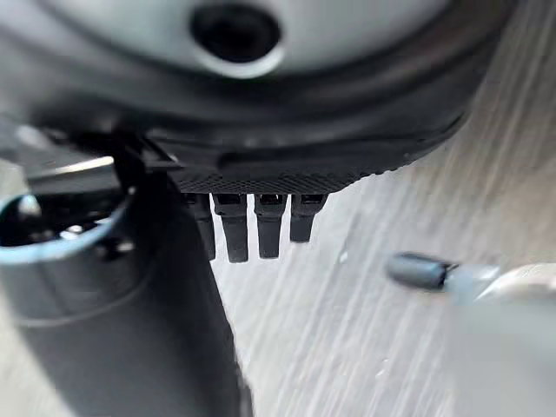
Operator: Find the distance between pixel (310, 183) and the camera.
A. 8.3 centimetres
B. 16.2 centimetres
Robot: A.
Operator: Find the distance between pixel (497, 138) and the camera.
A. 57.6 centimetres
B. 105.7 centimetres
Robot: A.
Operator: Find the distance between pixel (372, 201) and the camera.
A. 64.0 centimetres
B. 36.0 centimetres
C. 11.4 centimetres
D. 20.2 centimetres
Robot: A.
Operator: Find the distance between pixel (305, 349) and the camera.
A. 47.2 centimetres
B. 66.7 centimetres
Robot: B.
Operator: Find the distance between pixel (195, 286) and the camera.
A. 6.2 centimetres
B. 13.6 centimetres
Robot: A.
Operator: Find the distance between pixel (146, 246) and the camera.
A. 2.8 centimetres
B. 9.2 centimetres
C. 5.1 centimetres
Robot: C.
